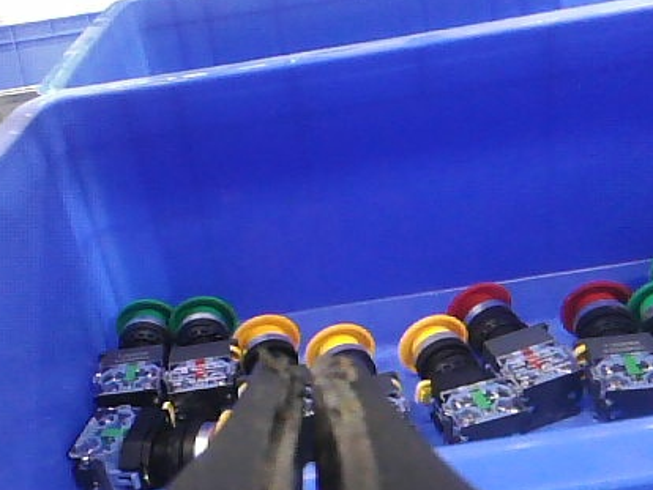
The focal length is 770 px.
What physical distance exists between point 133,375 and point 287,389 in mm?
313

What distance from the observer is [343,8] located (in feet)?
2.372

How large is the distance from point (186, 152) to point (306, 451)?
1.081 ft

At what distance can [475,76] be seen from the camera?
0.424 m

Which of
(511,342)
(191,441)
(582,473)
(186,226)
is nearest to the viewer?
(582,473)

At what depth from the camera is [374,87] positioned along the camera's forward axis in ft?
1.385

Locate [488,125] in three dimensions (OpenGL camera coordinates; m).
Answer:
(0.091, 0.068, -0.438)

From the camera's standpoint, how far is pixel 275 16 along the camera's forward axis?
0.722m

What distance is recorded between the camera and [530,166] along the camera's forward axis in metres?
0.452

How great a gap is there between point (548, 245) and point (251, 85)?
0.671ft

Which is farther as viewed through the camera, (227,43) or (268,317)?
(227,43)

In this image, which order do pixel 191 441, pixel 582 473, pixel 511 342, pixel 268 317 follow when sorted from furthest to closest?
pixel 268 317
pixel 511 342
pixel 191 441
pixel 582 473

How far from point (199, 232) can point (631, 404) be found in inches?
9.68

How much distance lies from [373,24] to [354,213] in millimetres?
337

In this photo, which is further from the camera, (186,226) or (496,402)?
(186,226)

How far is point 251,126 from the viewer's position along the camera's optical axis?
42.6 cm

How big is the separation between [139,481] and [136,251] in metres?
0.147

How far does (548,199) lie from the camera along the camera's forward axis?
463mm

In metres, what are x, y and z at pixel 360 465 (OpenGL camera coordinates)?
(0.004, -0.024, -0.083)

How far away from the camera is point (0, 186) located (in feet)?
1.091

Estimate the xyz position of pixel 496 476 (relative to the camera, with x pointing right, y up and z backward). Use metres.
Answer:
(0.034, -0.047, -0.159)

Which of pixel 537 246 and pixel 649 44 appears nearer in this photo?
pixel 649 44

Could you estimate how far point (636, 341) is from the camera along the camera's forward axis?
380mm
